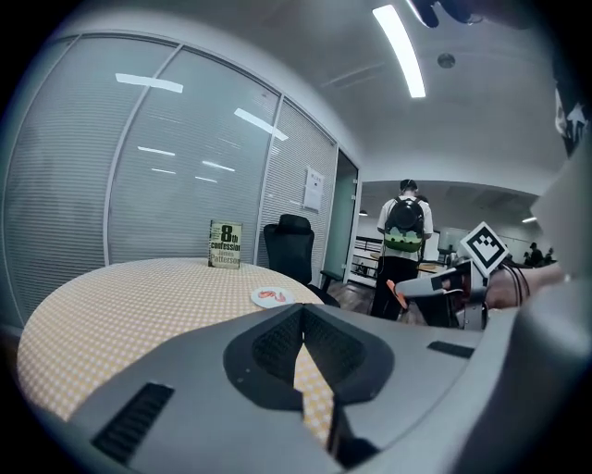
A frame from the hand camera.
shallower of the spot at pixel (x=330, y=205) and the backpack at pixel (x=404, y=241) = backpack at pixel (x=404, y=241)
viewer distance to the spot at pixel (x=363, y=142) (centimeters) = 248.0
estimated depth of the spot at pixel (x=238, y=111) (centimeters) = 84.3
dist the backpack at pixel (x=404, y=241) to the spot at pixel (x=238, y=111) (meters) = 1.736
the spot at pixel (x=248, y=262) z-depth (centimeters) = 114.2
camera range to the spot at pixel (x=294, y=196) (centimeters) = 141.4
